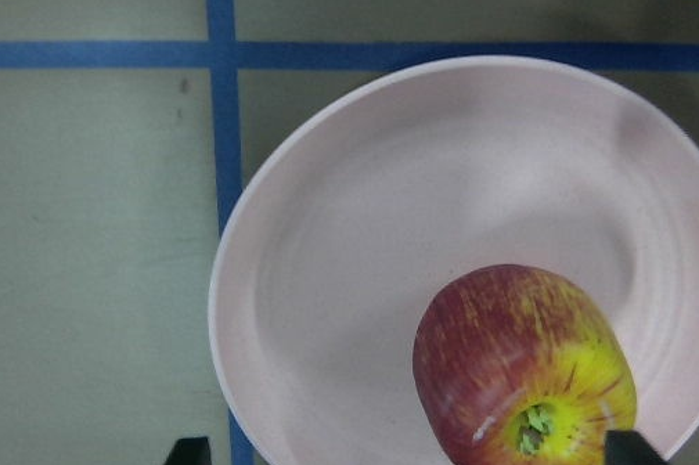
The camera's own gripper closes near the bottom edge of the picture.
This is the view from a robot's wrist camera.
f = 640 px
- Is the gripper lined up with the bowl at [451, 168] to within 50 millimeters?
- no
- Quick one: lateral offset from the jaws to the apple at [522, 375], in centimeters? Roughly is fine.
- Something like 4 centimeters to the right.
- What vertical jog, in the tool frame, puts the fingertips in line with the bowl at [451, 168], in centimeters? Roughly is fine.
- Go 7 centimeters up.
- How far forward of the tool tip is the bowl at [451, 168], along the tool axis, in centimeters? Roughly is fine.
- Still 9 centimeters.
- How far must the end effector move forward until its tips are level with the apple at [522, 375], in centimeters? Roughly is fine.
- Roughly 3 centimeters ahead of the tips.
